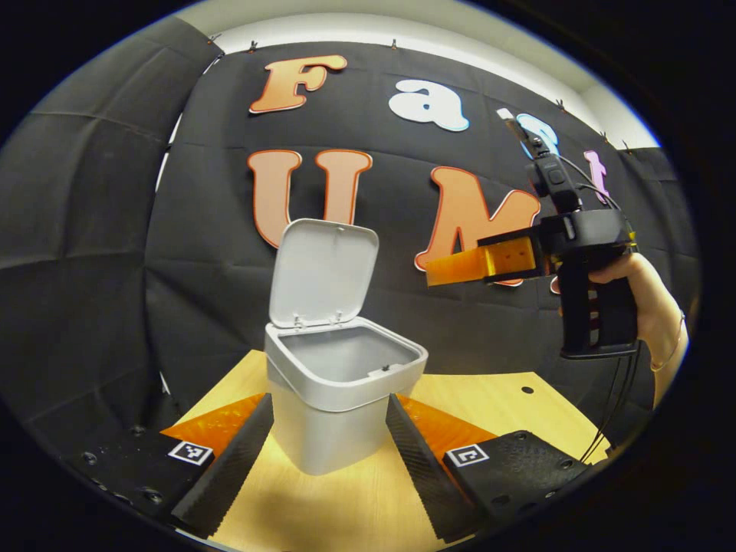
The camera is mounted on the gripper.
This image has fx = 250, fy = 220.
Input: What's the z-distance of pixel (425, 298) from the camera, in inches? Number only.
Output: 26
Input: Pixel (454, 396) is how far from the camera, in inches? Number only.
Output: 26
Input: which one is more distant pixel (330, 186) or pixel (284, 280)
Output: pixel (330, 186)
